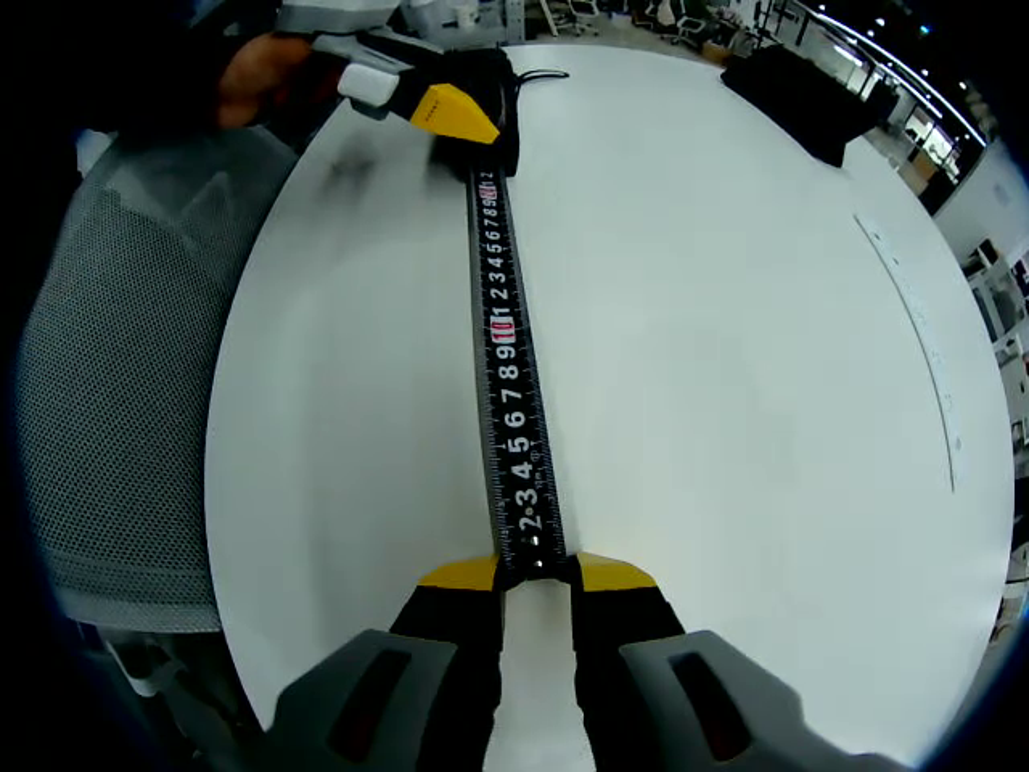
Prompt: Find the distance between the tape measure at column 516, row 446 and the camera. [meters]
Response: 0.125

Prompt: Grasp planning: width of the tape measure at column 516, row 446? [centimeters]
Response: 2.4

